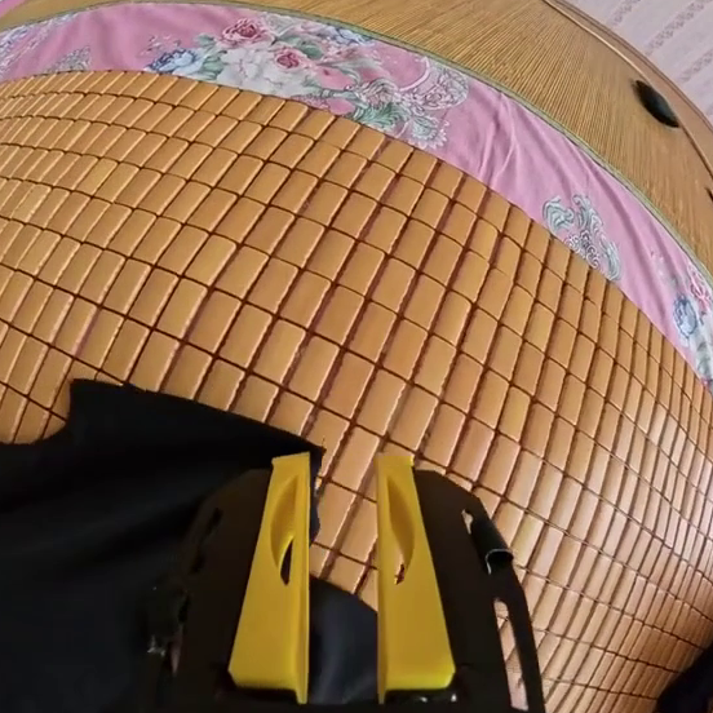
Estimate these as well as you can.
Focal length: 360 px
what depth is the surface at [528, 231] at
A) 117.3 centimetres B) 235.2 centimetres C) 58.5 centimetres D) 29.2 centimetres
D)

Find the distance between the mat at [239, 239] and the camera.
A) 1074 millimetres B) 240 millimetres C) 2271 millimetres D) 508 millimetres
B)

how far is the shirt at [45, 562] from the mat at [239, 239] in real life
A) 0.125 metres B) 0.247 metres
B)

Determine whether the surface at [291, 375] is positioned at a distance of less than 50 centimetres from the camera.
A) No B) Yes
B)

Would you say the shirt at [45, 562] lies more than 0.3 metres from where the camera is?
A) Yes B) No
B)

